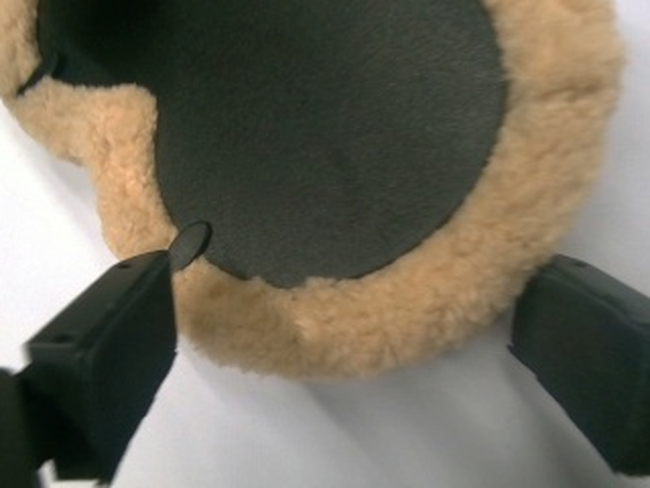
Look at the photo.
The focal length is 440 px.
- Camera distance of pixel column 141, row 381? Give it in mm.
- I'd say 74 mm.
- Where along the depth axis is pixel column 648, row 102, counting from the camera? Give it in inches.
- 4.6 in, roughly.
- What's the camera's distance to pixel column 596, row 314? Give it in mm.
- I'd estimate 68 mm.
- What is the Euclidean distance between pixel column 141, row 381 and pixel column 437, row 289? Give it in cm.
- About 5.5 cm, straight-line.
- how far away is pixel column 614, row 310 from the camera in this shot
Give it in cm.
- Roughly 6.6 cm.
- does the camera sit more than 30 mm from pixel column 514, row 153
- Yes.
